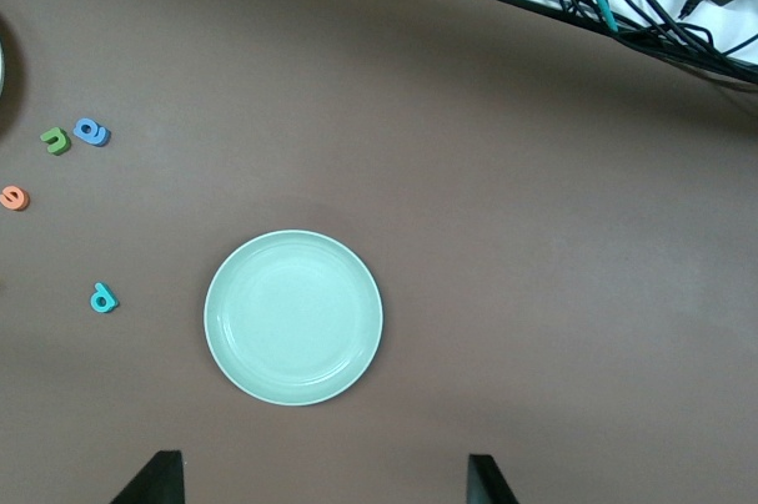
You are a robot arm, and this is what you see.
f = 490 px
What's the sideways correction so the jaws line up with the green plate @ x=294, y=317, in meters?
0.063 to the left
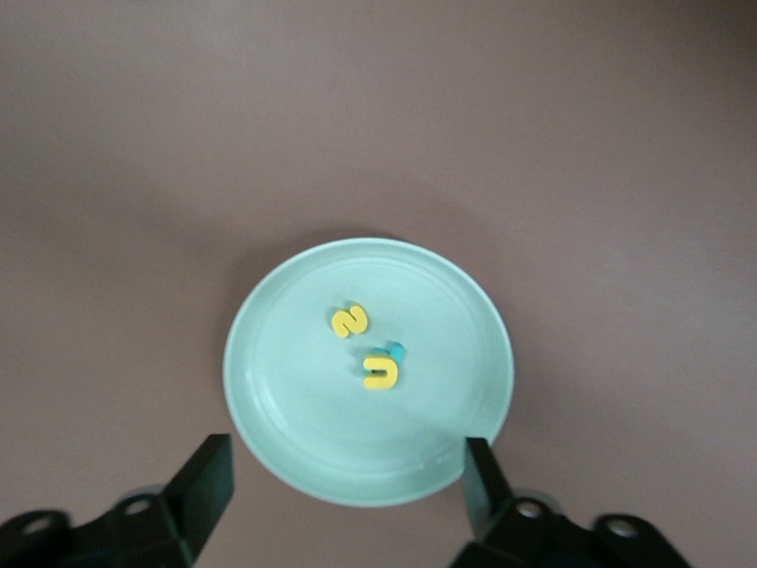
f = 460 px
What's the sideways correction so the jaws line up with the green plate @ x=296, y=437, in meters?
0.052 to the left
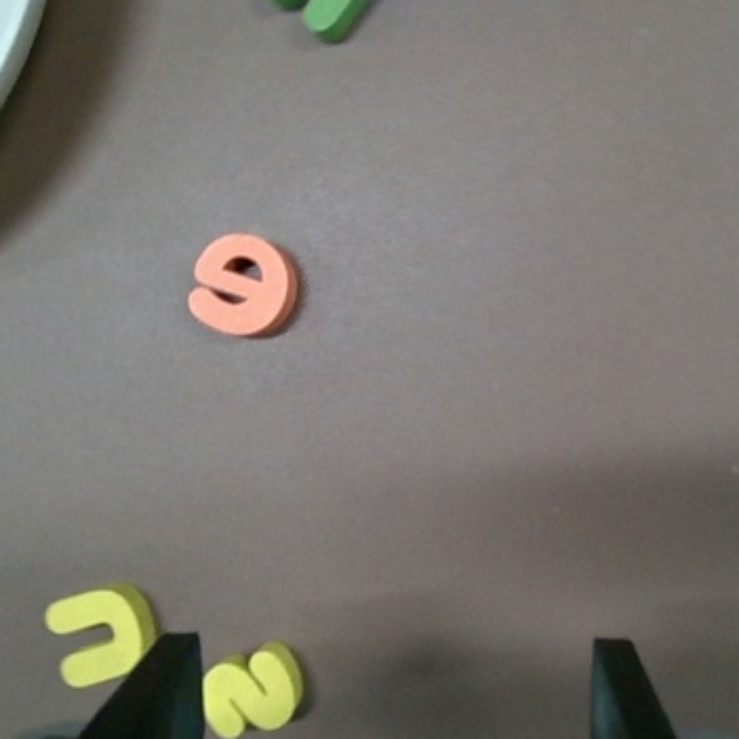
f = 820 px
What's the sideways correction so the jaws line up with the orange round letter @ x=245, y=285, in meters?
0.042 to the left
